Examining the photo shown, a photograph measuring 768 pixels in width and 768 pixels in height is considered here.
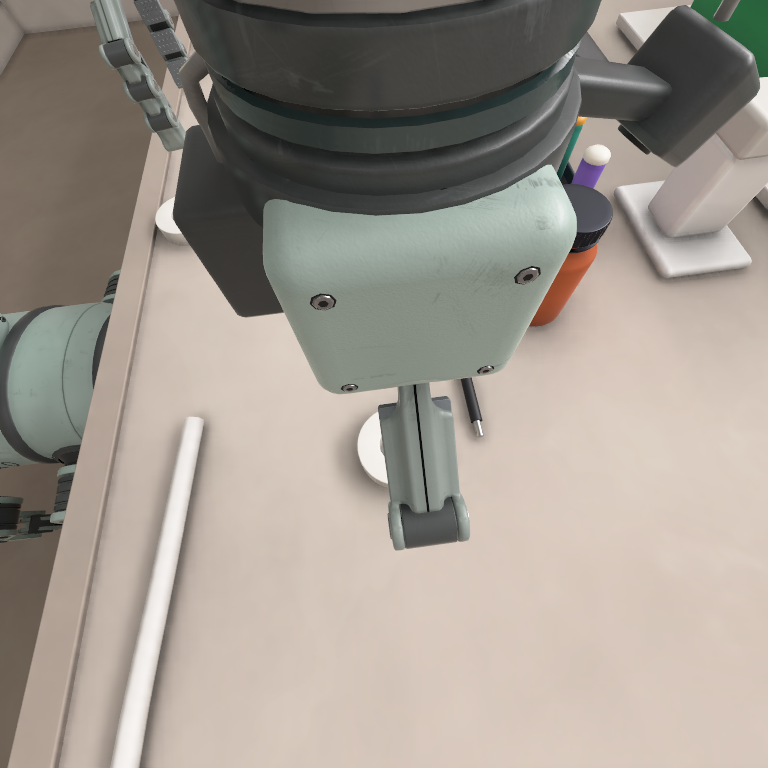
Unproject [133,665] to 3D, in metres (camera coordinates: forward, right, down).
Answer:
(0.243, -0.164, 0.184)

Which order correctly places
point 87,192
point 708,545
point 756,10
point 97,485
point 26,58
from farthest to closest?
point 26,58 → point 87,192 → point 756,10 → point 97,485 → point 708,545

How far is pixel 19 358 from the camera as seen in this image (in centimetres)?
51.9

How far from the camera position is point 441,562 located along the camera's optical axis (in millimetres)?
274

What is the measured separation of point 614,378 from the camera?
0.330 m

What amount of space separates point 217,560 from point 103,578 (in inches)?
3.38

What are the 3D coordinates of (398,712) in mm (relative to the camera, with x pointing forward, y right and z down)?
(238, 9, 211)

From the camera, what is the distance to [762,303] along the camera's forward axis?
356 millimetres

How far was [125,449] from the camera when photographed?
0.322 metres

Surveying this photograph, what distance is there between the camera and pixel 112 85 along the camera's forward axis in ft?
6.435

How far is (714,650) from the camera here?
0.245 m

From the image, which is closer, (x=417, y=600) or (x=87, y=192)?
(x=417, y=600)

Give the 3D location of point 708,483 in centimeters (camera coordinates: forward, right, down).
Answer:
(28.9, 25.3, 7.7)

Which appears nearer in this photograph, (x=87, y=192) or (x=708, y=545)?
(x=708, y=545)

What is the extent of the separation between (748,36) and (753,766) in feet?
2.481

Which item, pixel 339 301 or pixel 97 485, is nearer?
pixel 339 301

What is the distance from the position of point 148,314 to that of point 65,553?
22.4 centimetres

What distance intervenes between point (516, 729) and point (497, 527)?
11.8 centimetres

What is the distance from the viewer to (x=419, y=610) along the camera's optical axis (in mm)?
262

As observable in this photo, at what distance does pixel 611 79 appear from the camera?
0.264ft

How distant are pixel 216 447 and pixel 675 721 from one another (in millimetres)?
370

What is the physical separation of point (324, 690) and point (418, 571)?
9.5 centimetres

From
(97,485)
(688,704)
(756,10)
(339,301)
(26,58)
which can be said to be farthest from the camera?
(26,58)
